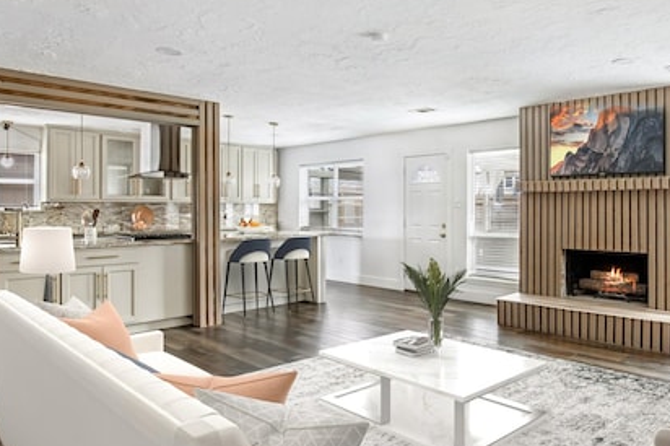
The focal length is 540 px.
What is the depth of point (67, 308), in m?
2.701
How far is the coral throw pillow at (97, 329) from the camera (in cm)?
252.7
